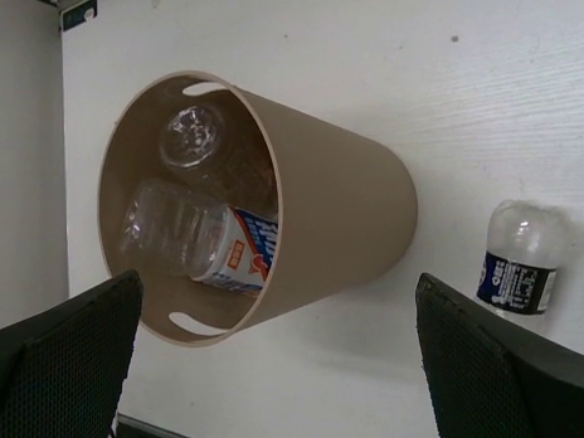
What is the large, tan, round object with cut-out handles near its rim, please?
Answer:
It is a bin lying on its side.
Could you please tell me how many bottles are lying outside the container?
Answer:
There is one bottle lying outside the container.
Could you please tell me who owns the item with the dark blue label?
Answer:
Sorry, the photo can't show that.
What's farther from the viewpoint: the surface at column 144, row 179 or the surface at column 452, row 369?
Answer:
surface at column 144, row 179
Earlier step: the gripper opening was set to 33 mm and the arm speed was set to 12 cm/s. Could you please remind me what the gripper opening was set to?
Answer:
The gripper opening was set to 33 mm.
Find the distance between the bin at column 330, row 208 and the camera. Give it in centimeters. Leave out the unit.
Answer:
34.0
